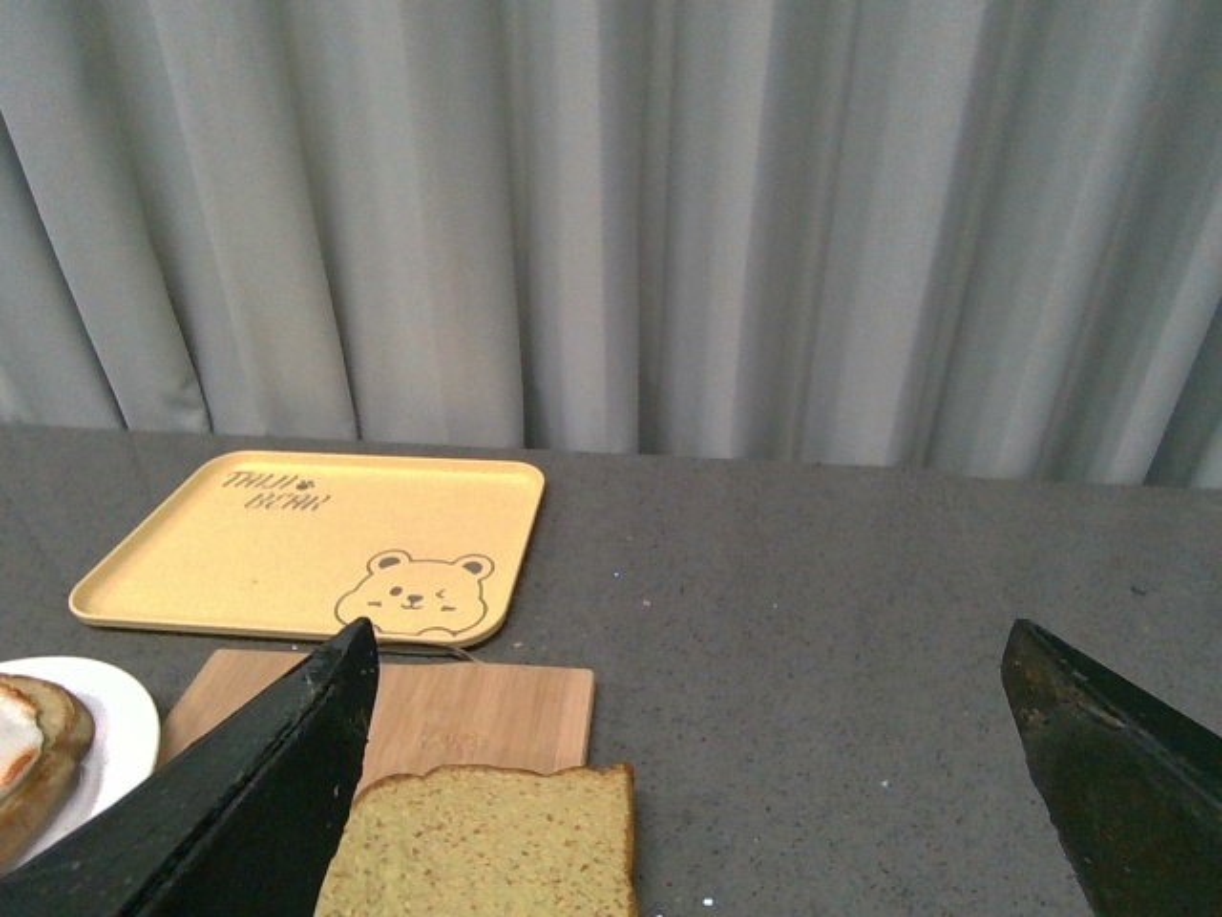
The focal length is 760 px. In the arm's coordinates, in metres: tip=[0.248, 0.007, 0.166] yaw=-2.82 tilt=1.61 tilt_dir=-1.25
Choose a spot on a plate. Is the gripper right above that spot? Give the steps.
Plate: at (121, 759)
Going straight down, the gripper lands: below the picture
Offset right in the picture: about -0.272 m
Offset up in the picture: about 0.199 m
Picture right, in the arm's axes = (cos(yaw), sin(yaw)) = (cos(-2.82), sin(-2.82)) = (-0.949, -0.316)
Picture up, in the arm's axes = (-sin(yaw), cos(yaw)) = (0.316, -0.949)
Move = offset right * picture right + offset up * picture up = -0.272 * (-0.949, -0.316) + 0.199 * (0.316, -0.949) = (0.321, -0.103) m
Goal = tip + move = (0.248, 0.007) + (0.321, -0.103) = (0.569, -0.096) m
Length of the move = sqrt(0.321^2 + (-0.103)^2) = 0.337 m
Lined up (within 0.02 m)? 0.337 >= 0.02, so no
